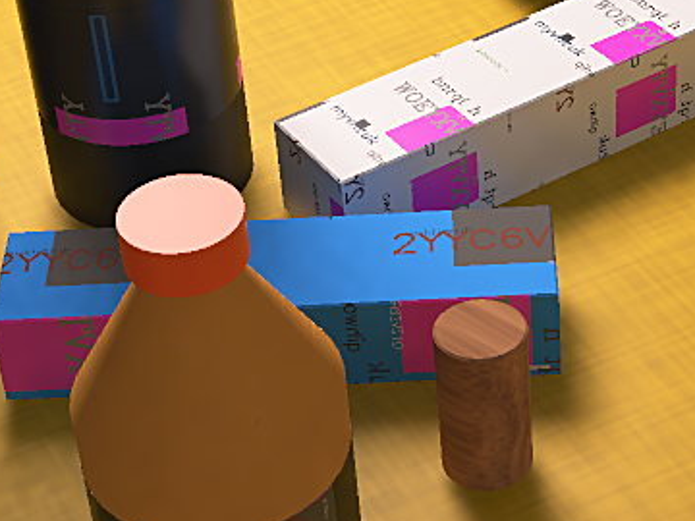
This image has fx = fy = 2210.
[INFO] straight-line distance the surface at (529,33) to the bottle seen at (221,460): 13.2 inches.
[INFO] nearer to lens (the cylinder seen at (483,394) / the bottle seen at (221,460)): The bottle.
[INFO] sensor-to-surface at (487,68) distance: 31.4 inches.
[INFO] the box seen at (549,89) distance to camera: 30.9 inches.
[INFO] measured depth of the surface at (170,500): 20.7 inches.
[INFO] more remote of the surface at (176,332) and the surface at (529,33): The surface at (529,33).
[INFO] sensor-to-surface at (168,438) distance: 20.5 inches.
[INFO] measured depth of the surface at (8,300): 28.5 inches.
